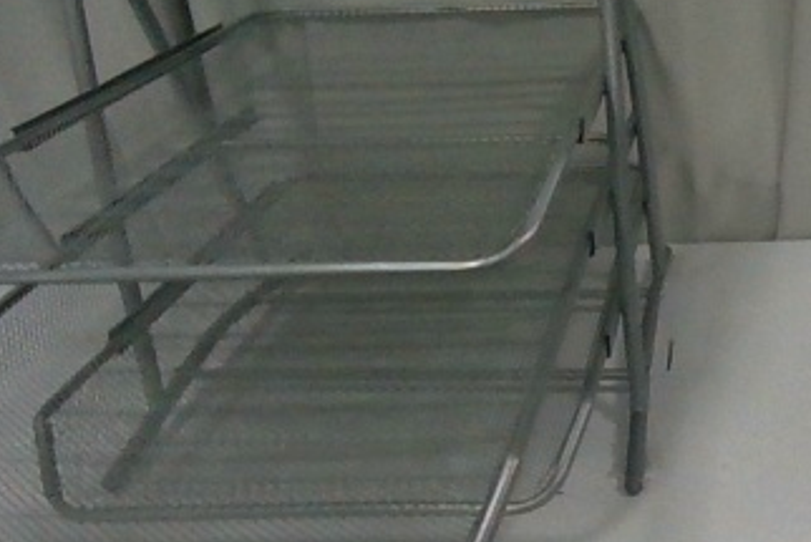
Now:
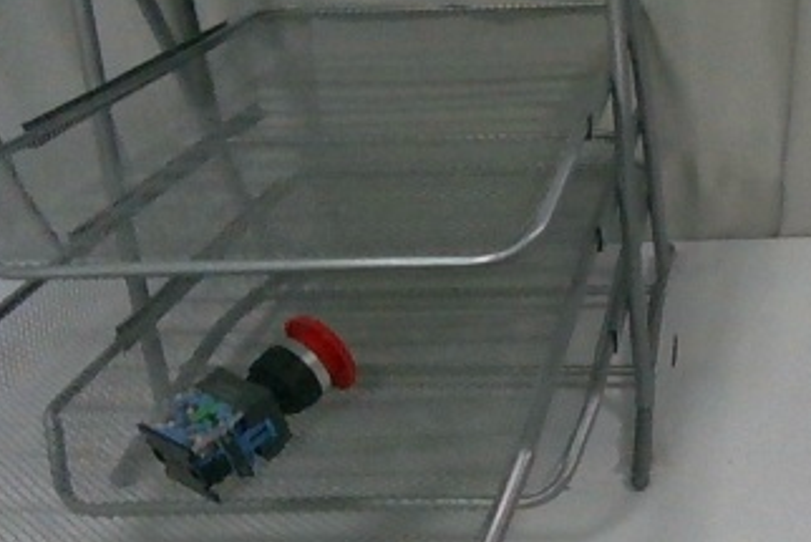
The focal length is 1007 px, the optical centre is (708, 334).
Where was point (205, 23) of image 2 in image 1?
[199, 26]
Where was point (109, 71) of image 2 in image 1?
[102, 75]
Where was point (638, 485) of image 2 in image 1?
[631, 490]
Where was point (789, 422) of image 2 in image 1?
[785, 426]
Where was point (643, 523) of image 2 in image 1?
[637, 528]
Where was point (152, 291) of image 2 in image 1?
[144, 295]
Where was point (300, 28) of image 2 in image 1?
[296, 31]
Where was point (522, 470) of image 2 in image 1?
[510, 475]
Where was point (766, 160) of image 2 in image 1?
[764, 162]
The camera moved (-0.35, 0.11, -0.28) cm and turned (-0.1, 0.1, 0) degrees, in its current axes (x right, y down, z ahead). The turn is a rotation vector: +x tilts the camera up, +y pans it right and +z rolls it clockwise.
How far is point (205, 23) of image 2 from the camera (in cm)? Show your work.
In image 1: (199, 26)
Lens distortion: small
Corrected for the turn = (199, 26) rotated by (0.1, -0.1, 0) degrees = (197, 24)
Disparity in x = 197 - 205 = -8 px, too small to triangulate
Depth by eye ≈ 65.7 cm
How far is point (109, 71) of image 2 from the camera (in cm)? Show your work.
In image 1: (102, 75)
Lens distortion: too large to triangulate
Depth by eye ≈ 66.0 cm
